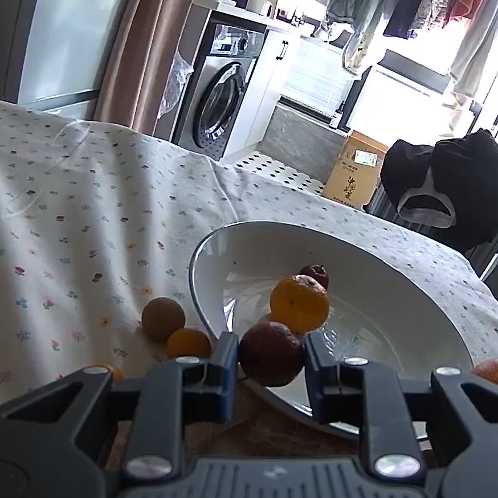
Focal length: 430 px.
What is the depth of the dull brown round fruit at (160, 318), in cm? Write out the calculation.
True span ≈ 2.7 cm
Opposite edges: (144, 333), (178, 303)
Apparent span = √((178 - 144)² + (333 - 303)²) = 45 px
Distance = focal length × true span / apparent span = 430 × 2.7 / 45 = 25.8 cm
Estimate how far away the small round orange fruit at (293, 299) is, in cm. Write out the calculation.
True span ≈ 4.1 cm
Opposite edges: (274, 288), (326, 319)
Apparent span = √((326 - 274)² + (319 - 288)²) = 61 px
Distance = focal length × true span / apparent span = 430 × 4.1 / 61 = 28.9 cm
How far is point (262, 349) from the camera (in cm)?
13.1
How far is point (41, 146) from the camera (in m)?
0.39
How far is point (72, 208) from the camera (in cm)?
31.5
